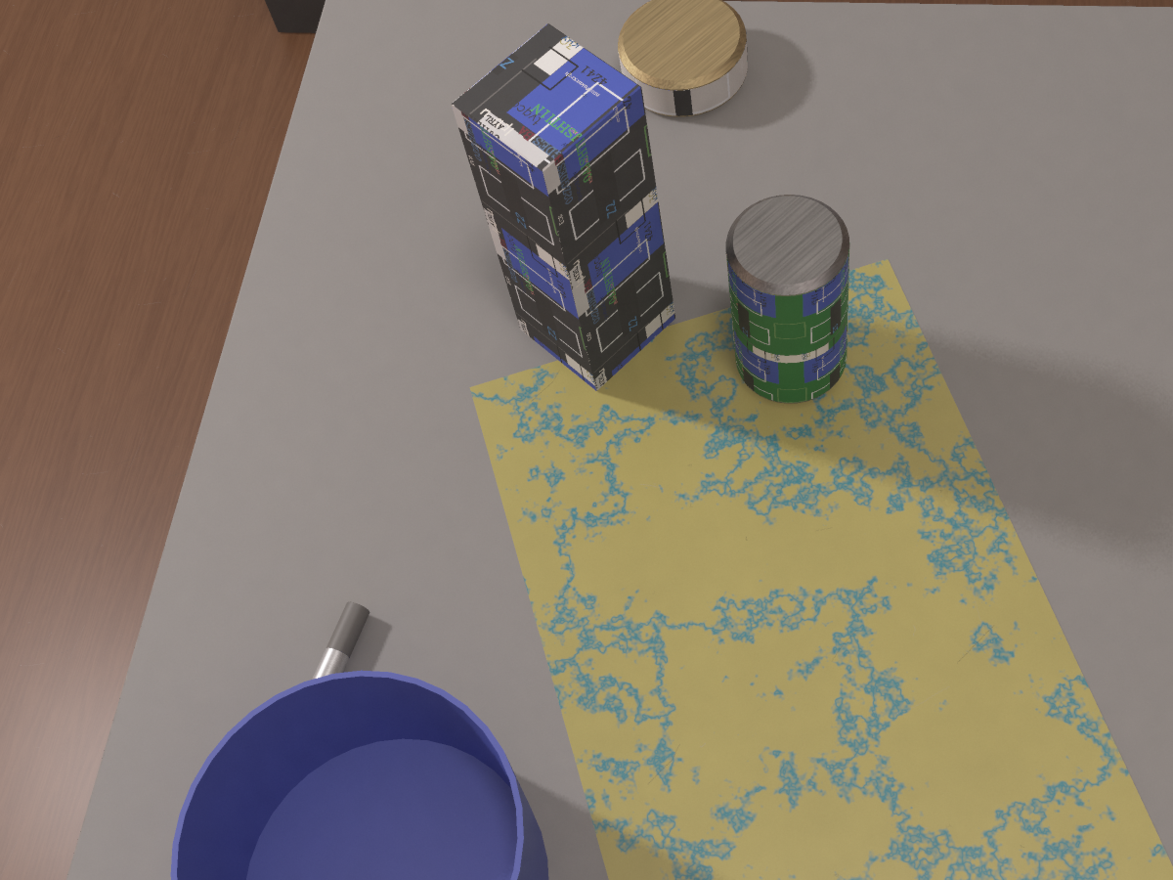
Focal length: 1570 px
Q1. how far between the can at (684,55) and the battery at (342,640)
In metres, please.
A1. 0.440

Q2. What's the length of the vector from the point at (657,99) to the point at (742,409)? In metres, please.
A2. 0.232

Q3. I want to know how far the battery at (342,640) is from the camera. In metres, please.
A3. 0.879

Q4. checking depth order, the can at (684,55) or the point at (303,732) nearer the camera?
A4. point at (303,732)

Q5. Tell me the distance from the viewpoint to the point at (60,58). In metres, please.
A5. 2.407

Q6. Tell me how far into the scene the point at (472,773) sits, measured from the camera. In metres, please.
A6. 0.842

